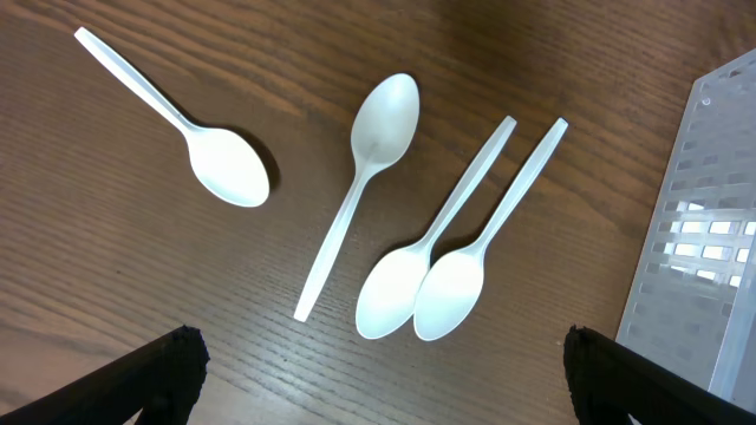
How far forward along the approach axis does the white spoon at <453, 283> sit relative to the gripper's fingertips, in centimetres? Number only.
12.5

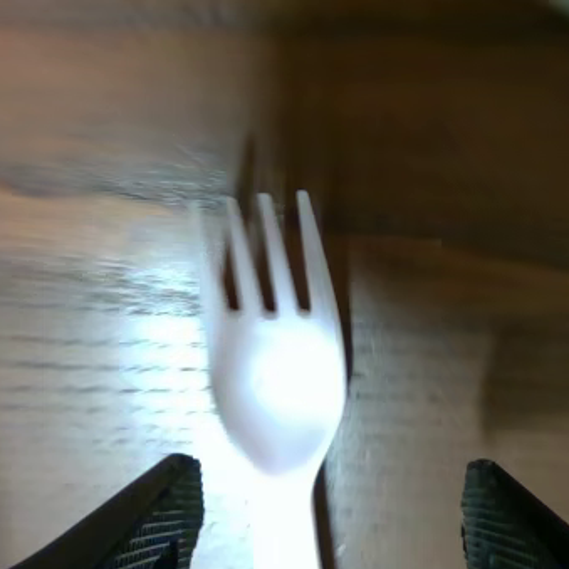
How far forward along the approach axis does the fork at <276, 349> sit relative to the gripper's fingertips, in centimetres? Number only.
1.3

